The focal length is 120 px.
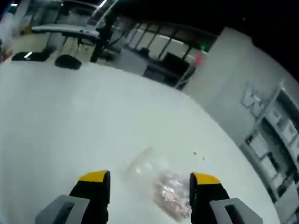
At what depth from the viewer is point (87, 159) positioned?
13.3 centimetres

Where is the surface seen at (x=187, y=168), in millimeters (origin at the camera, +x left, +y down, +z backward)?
(-81, 119, -219)

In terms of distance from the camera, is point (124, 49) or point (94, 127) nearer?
point (94, 127)

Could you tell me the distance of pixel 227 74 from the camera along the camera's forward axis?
76.53 inches

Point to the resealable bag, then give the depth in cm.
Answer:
(158,181), 16.3 cm

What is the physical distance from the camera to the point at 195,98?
7.941 feet

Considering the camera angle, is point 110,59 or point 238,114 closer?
point 238,114

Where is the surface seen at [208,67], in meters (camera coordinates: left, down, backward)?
(-1.281, -0.983, -2.193)

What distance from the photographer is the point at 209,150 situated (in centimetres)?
34.4

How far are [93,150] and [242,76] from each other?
2711 mm

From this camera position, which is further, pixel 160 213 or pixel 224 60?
pixel 224 60

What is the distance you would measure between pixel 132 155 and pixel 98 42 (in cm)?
55.2

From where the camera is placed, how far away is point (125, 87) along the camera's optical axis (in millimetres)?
391

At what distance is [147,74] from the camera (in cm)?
203.1

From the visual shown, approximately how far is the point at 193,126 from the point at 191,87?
227.2 cm

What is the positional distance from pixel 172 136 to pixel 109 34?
55.3 cm

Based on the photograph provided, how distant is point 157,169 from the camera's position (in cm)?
18.3

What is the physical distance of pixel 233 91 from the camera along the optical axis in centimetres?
194.4
